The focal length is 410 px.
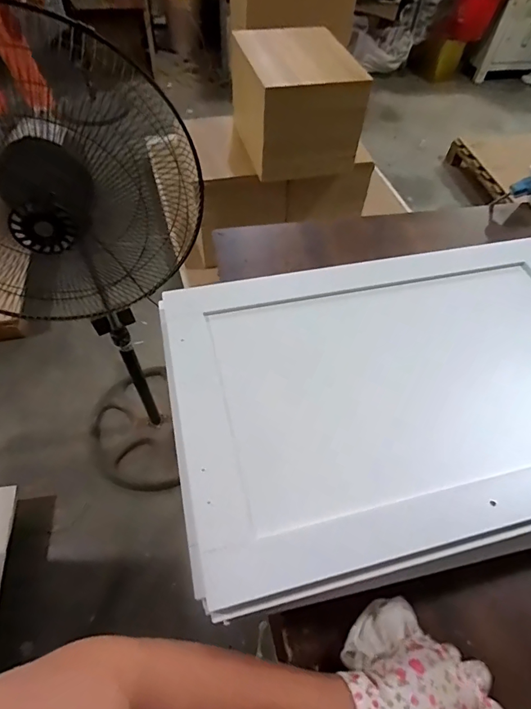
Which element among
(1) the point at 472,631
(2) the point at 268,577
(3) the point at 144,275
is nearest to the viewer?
(2) the point at 268,577

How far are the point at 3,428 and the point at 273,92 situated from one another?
138.3 cm

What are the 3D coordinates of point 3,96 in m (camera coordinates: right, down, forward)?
(-1.374, -1.350, 2.132)

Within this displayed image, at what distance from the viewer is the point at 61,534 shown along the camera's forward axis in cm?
120.6

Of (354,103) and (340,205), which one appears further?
(340,205)

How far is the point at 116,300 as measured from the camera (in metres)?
0.845

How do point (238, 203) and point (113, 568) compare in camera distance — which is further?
point (238, 203)

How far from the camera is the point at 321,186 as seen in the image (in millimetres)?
1441

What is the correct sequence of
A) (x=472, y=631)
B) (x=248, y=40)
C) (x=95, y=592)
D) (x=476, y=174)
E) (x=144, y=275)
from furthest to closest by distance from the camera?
1. (x=476, y=174)
2. (x=248, y=40)
3. (x=95, y=592)
4. (x=144, y=275)
5. (x=472, y=631)

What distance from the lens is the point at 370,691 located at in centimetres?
33.5

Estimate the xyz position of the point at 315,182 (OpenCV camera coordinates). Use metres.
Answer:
(0.174, -0.605, 1.429)

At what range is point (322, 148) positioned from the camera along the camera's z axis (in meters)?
1.326

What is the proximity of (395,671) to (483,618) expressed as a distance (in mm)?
178

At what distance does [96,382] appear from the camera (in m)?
1.481

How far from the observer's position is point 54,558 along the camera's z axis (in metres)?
1.162

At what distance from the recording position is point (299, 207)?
1.499 meters

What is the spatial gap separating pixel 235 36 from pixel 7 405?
1.452m

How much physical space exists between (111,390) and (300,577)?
4.110 feet

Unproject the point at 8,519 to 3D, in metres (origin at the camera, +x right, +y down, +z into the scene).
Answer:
(-0.707, 0.454, 1.121)

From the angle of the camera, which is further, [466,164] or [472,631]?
[466,164]

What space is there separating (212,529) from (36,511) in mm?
1112

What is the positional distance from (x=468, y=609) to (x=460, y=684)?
149mm

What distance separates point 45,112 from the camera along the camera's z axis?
2222 mm
